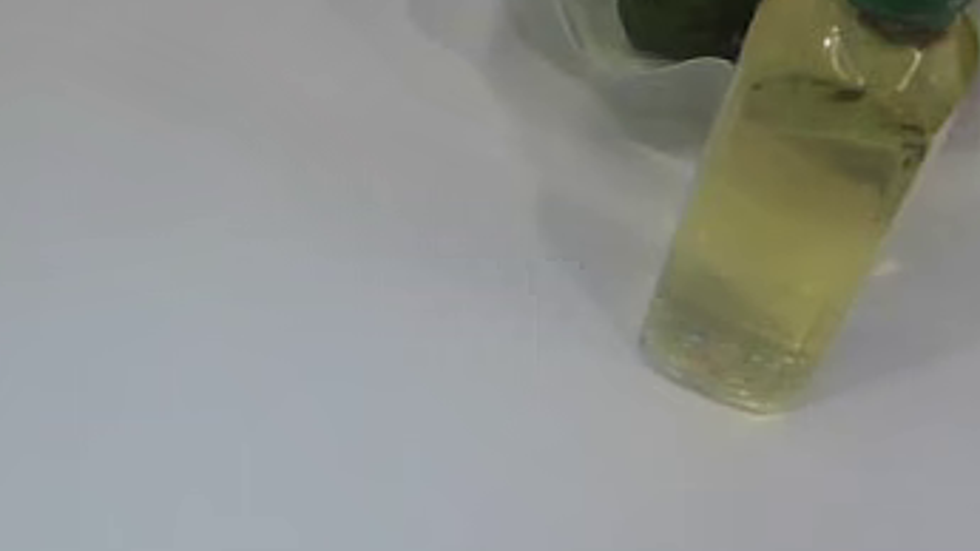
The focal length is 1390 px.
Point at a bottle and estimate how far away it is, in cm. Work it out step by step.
Position in the image: (862, 61)
Opposite edges: (749, 43), (932, 135)
Apparent size = sqrt((932 - 749)**2 + (135 - 43)**2) = 205 px
True size ~ 5.5 cm
Depth = focal length * true size / apparent size = 1390 * 5.5 / 205 = 37.3 cm
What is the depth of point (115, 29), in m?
0.566
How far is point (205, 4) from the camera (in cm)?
58.1
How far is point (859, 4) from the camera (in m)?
0.368
